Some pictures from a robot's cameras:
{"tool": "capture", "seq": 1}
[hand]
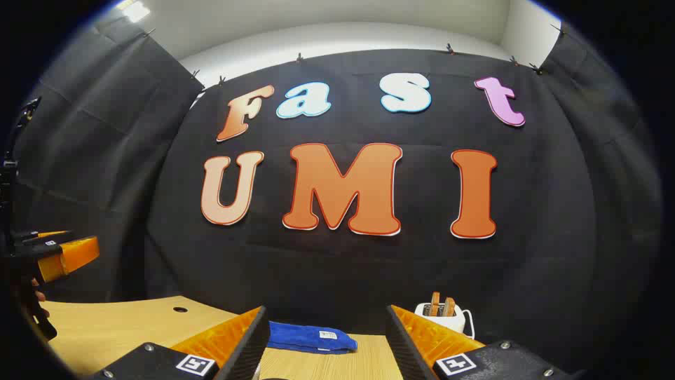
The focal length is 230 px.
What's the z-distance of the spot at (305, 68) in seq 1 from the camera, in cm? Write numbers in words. Ninety-three centimetres
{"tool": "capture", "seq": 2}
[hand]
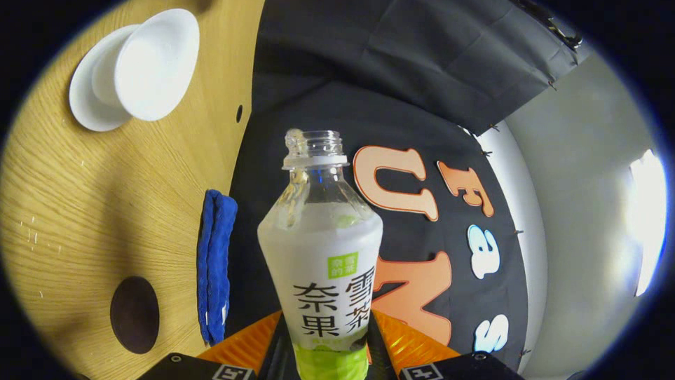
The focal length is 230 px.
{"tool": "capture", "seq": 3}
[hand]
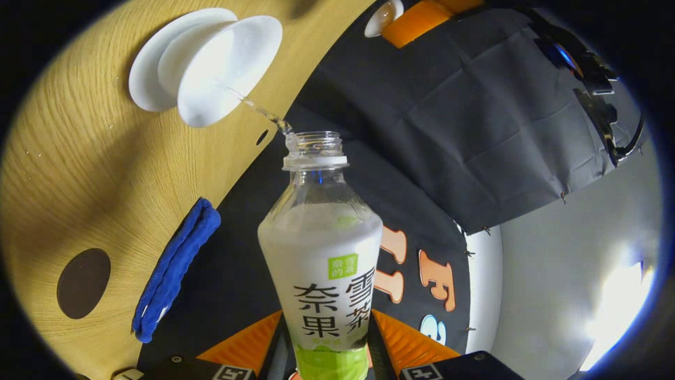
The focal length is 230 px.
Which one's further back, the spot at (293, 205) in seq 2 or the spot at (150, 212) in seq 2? The spot at (150, 212) in seq 2
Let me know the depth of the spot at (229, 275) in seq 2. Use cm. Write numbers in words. Forty-five centimetres
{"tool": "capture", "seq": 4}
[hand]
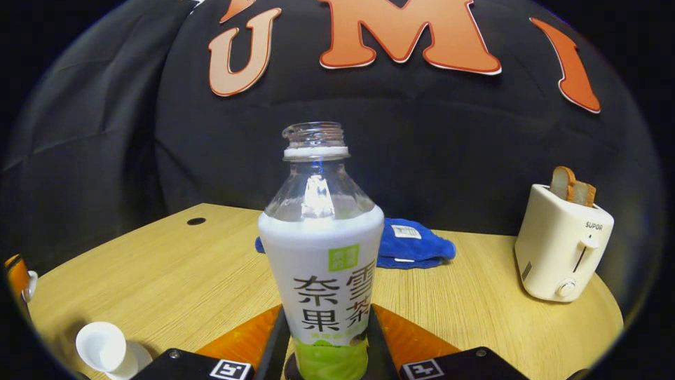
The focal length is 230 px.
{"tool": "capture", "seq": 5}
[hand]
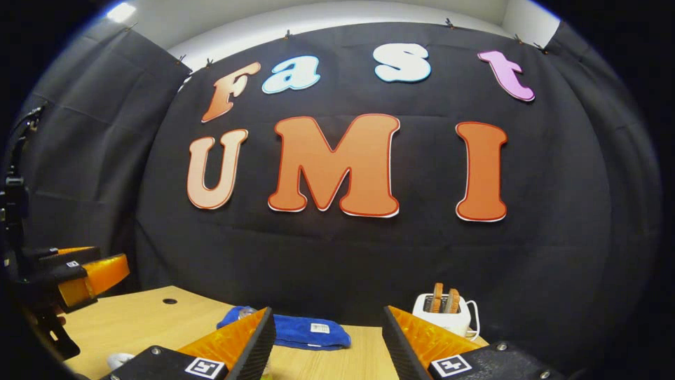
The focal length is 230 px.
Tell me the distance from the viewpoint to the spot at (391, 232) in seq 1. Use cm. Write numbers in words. Fifty-nine centimetres
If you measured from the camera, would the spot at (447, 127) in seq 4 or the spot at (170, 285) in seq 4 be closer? The spot at (170, 285) in seq 4
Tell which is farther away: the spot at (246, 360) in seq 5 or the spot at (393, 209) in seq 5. The spot at (393, 209) in seq 5
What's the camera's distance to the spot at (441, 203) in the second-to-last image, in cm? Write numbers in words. Forty-one centimetres
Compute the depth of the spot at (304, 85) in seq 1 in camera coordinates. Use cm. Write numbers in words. Eighty-seven centimetres
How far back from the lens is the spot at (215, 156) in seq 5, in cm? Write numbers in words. Seventy-one centimetres
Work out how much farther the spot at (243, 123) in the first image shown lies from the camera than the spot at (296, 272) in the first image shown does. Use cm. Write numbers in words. Twenty-six centimetres
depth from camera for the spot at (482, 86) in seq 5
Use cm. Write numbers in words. Fifty-two centimetres
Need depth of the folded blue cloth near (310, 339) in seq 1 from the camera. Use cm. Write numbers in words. Forty-eight centimetres
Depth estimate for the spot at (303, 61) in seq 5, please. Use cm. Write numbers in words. Seventy-four centimetres
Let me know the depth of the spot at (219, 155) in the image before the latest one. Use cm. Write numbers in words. Fifty-eight centimetres
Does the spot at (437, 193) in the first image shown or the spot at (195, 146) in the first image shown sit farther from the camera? The spot at (195, 146) in the first image shown
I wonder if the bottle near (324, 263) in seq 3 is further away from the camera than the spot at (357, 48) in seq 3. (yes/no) No
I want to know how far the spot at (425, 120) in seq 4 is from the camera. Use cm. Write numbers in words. Thirty-six centimetres
